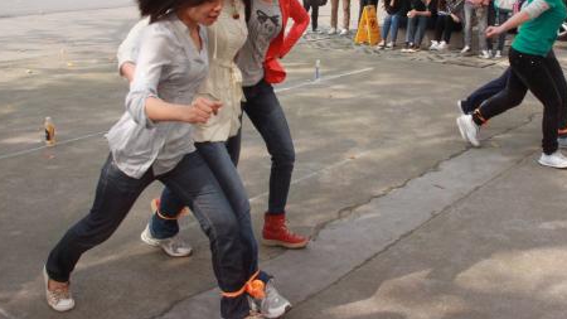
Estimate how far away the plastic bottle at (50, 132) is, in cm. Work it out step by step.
Opposite edges: (48, 116), (50, 145)
Real span ≈ 22.9 cm
Span in the image = √((50 − 48)² + (145 − 116)²) = 29 px
Focal length ≈ 730 px
Distance = focal length × real span / span in the image = 730 × 22.9 / 29 = 576.4 cm
